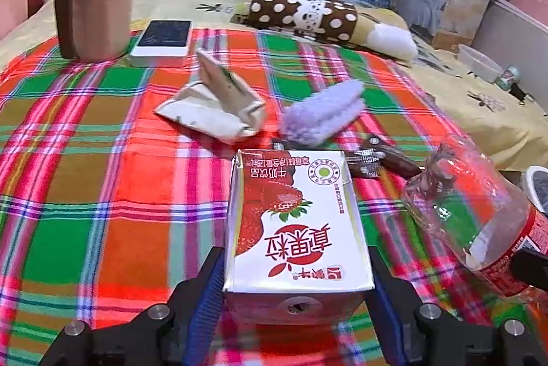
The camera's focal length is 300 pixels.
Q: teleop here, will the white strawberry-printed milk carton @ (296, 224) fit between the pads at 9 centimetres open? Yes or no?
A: yes
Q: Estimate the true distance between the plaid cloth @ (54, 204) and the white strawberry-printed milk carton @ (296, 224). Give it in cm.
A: around 16.1 centimetres
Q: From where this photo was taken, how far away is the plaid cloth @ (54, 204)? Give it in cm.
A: around 14.8 centimetres
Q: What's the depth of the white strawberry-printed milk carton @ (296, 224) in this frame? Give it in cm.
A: around 11.2 centimetres
